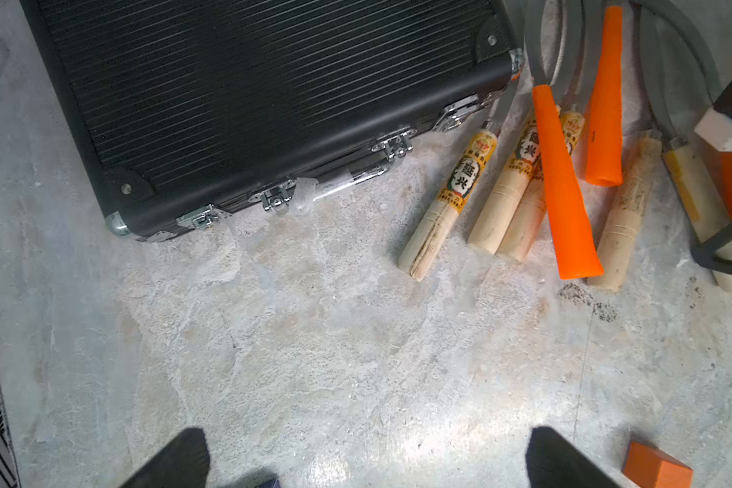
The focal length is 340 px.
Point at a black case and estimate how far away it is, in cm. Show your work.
Pixel: (244, 67)
Edge pixels: (56, 92), (496, 92)
Size in pixels = 496 − 56 = 440 px
Physical size ≈ 28.8 cm
Distance = focal length × physical size / size in pixels = 340 × 28.8 / 440 = 22.3 cm
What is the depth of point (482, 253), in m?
0.289
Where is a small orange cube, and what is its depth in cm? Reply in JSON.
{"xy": [663, 476], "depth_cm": 26.6}
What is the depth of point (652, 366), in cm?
29.8
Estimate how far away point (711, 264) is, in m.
0.285
